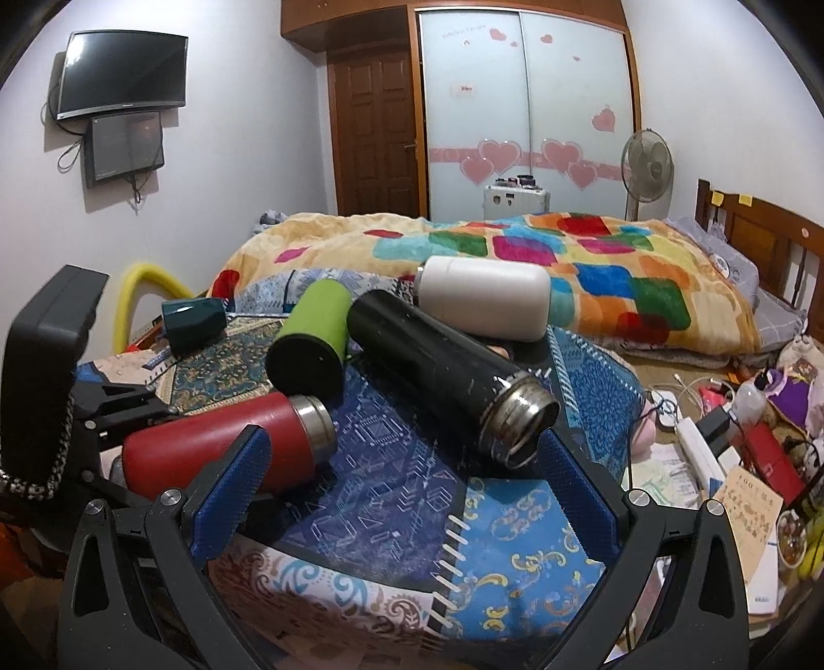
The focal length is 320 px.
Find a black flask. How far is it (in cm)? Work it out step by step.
Position in the image: (443, 371)
Edge pixels: (427, 406), (470, 337)
Apparent size = √((470 - 427)² + (406 - 337)²) = 81 px
Actual size ≈ 5.5 cm
Distance from the camera = focal length × actual size / apparent size = 320 × 5.5 / 81 = 21.7 cm
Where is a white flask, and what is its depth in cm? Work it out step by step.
Position in the image: (484, 299)
Edge pixels: (414, 290), (549, 305)
Apparent size = √((549 - 414)² + (305 - 290)²) = 136 px
Actual size ≈ 13.5 cm
Distance from the camera = focal length × actual size / apparent size = 320 × 13.5 / 136 = 31.8 cm
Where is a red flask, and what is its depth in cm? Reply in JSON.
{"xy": [189, 440], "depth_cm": 13.0}
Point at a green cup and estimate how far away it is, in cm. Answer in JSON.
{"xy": [314, 330], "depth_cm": 24.5}
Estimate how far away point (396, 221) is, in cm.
105.6
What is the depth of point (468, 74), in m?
1.494
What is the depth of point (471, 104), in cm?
160.9
